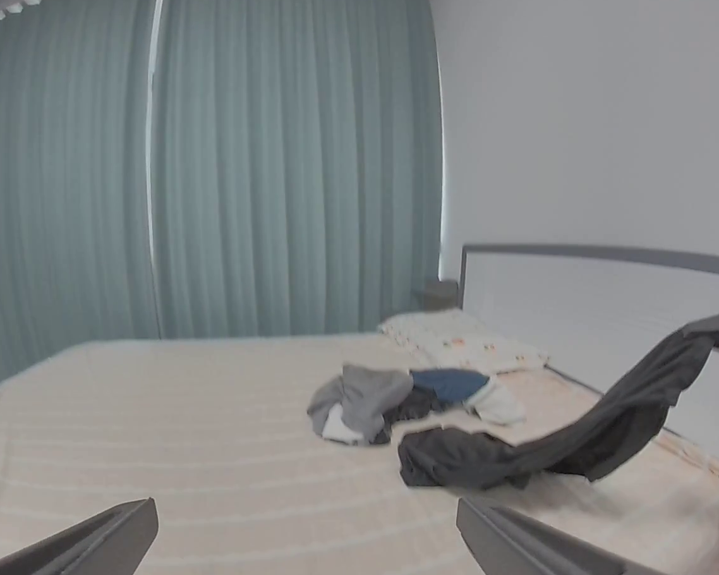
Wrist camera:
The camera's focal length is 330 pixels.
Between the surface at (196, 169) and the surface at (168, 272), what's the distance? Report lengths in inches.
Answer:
about 23.6 inches
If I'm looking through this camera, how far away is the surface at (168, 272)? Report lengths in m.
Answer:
about 1.661 metres
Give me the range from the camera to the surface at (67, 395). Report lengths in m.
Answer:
about 0.715 metres
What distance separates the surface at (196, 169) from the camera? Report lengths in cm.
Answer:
about 165.3 centimetres
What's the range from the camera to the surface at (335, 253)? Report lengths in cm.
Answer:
about 188.3 centimetres
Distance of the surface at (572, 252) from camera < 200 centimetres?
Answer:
yes
